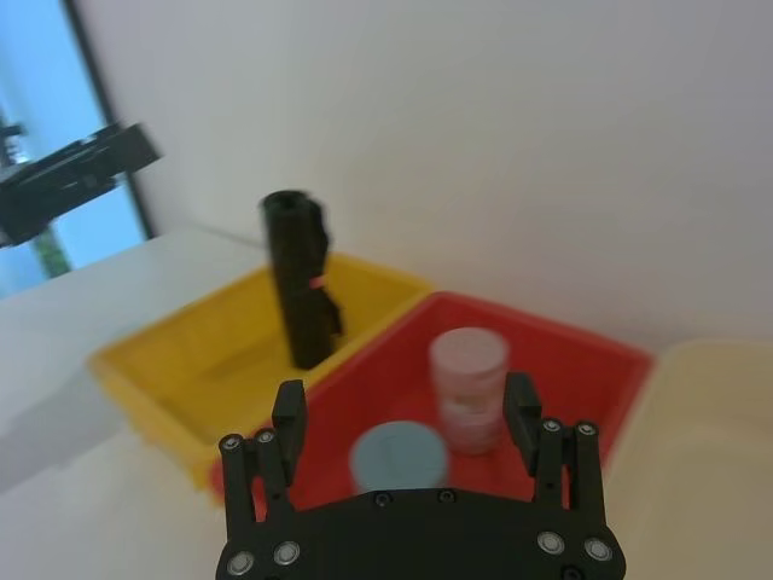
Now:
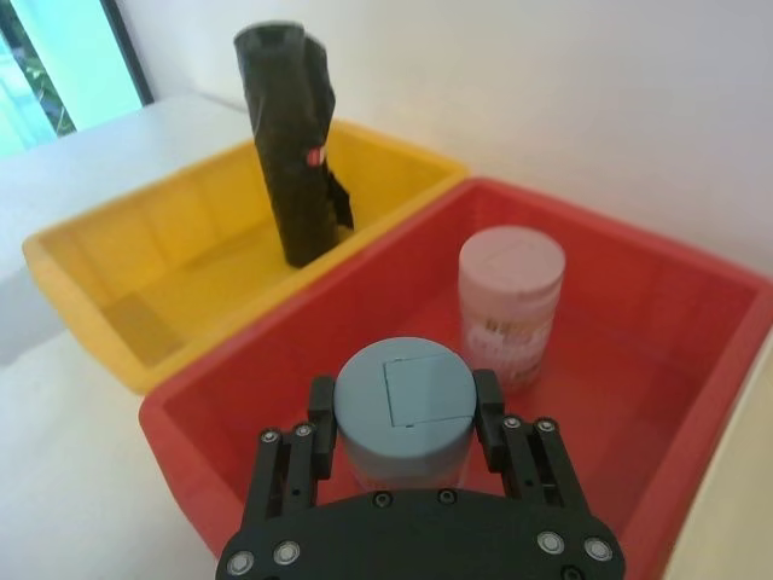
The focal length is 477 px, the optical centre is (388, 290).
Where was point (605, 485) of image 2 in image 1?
hidden
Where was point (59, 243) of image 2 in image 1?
[118, 356]
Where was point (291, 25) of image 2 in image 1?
[299, 192]
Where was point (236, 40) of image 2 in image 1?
[261, 204]
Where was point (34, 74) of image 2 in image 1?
hidden
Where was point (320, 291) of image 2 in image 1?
[331, 383]
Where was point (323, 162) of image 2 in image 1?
[320, 286]
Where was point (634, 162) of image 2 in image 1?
[555, 275]
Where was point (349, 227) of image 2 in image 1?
[340, 335]
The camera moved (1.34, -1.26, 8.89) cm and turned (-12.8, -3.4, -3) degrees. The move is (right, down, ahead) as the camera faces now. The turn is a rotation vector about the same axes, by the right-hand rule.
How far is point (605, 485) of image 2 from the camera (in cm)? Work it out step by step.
Match in image 1: hidden, so can't triangulate
Depth ≈ 22.2 cm
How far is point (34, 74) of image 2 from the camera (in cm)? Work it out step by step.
Match in image 1: hidden, so can't triangulate
Depth ≈ 171.1 cm
